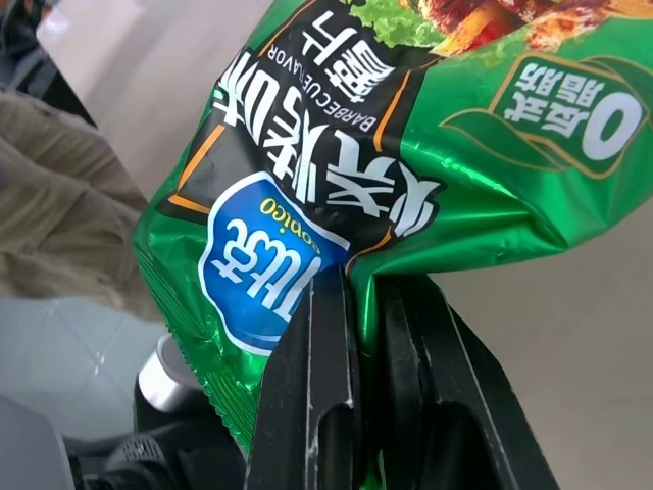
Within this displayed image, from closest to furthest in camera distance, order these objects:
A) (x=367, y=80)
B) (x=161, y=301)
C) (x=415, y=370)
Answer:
(x=415, y=370) < (x=367, y=80) < (x=161, y=301)

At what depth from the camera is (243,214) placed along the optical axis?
0.362 ft

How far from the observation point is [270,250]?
107 mm

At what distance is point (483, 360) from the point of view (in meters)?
0.06

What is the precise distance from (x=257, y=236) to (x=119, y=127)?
0.991 ft

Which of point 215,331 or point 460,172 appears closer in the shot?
point 460,172

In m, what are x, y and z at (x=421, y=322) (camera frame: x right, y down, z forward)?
(0.016, 0.013, 0.065)

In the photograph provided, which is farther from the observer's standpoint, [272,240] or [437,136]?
[272,240]

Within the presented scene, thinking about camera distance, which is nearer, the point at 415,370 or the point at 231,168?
the point at 415,370

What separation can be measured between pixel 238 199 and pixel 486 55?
0.07 m

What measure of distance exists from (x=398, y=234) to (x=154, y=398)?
351mm

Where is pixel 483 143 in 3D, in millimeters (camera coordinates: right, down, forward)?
(25, -15, 62)

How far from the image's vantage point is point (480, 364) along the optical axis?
6.0cm

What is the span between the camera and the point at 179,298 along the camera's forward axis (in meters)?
0.12

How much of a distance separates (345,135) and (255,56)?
0.05 meters

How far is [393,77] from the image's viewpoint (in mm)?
80

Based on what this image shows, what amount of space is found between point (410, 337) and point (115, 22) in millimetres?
507

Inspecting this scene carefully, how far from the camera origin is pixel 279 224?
0.344ft

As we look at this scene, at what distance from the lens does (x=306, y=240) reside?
0.328 ft

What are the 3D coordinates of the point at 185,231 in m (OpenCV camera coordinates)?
(-0.042, -0.004, 0.122)

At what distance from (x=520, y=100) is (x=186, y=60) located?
1.068 feet

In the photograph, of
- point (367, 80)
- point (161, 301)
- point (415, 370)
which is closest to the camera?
point (415, 370)

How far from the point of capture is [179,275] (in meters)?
0.12
